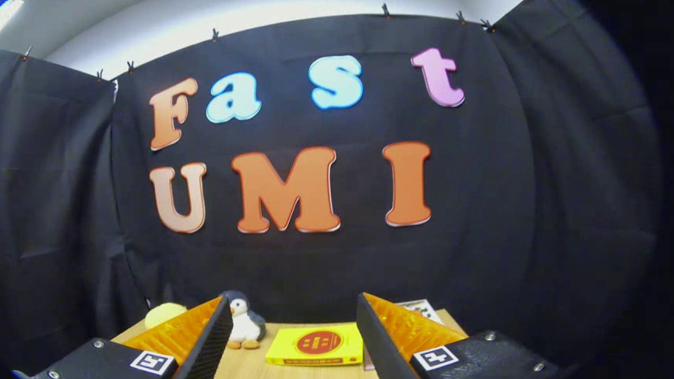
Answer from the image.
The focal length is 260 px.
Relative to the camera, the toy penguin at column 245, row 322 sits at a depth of 0.63 m.
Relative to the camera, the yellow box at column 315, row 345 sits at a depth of 0.55 m.
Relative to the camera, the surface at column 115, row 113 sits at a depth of 0.93 m.
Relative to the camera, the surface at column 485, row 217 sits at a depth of 0.83 m.
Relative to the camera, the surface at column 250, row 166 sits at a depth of 0.87 m.
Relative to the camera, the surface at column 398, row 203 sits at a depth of 0.84 m.
